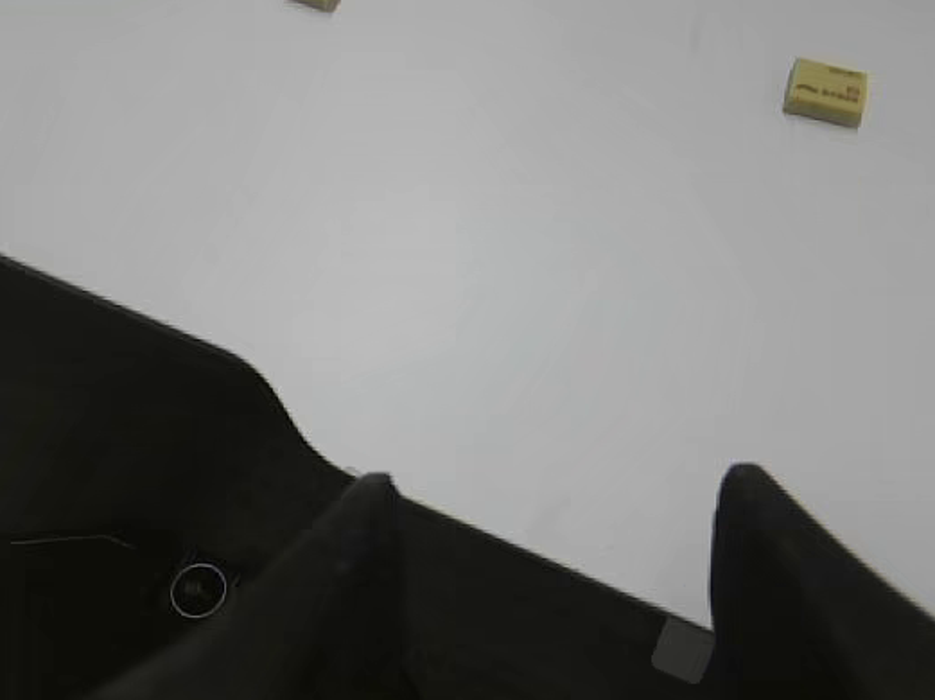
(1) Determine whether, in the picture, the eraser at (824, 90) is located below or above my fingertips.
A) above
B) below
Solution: A)
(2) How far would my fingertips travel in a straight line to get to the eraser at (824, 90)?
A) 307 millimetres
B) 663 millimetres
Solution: A)
